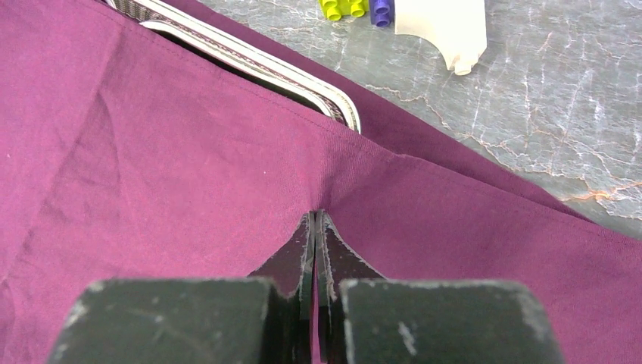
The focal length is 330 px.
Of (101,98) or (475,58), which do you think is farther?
(101,98)

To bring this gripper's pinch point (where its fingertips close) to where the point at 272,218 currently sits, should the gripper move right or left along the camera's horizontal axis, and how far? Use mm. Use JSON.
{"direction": "left", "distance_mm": 25}

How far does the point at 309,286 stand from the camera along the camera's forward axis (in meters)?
0.07

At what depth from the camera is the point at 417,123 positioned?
21.3 cm

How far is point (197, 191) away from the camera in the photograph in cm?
19.8

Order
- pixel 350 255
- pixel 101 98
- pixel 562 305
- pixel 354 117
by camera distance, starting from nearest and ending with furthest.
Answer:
pixel 350 255, pixel 354 117, pixel 562 305, pixel 101 98

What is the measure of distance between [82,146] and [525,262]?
0.28 meters

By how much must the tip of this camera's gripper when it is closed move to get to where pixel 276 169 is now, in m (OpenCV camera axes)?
(-0.022, -0.024, 0.035)

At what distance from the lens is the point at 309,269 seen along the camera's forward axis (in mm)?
83

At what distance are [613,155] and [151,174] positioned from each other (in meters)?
0.28

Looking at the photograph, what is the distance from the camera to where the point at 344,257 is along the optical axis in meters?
0.09

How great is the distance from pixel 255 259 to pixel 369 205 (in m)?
0.07

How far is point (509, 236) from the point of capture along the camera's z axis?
7.29 inches

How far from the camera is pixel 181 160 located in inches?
7.88

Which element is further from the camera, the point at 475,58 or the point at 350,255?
the point at 475,58

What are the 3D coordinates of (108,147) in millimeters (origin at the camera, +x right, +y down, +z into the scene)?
(-134, -23, 207)

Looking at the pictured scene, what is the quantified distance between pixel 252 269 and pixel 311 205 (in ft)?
0.18

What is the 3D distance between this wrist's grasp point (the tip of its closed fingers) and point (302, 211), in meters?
0.03

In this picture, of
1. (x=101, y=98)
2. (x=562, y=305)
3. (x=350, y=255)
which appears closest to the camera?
(x=350, y=255)

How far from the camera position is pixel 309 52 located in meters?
0.23

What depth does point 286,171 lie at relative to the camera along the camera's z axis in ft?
0.60

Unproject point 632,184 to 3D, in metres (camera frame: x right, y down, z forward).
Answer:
(0.183, 0.001, 0.189)

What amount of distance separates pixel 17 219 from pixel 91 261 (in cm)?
6.3

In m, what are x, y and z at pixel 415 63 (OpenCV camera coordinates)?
(0.064, -0.080, 0.217)

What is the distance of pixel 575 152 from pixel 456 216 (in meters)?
0.09

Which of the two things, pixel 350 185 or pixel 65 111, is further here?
pixel 65 111

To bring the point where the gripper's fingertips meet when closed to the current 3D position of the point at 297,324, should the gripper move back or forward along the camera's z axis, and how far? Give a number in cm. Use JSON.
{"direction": "back", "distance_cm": 10.0}
